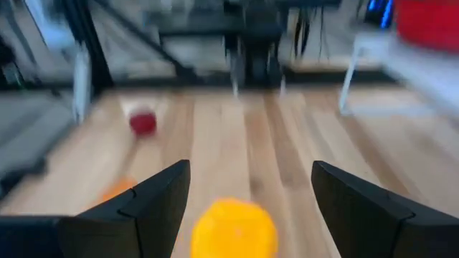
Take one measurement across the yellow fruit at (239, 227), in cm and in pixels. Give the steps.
Real size ≈ 6.7 cm
Edges: (193, 227), (275, 227)
Apparent size = 275 − 193 = 82 px
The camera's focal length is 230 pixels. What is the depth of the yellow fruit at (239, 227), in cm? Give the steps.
Distance from the camera = focal length × real size ÷ apparent size = 230 × 6.7 ÷ 82 = 18.8 cm
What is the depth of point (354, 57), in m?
0.38
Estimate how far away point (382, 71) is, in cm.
55.5
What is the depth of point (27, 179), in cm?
32.8
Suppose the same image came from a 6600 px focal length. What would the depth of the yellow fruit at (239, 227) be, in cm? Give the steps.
Distance from the camera = focal length × real size ÷ apparent size = 6600 × 6.7 ÷ 82 = 539.3 cm
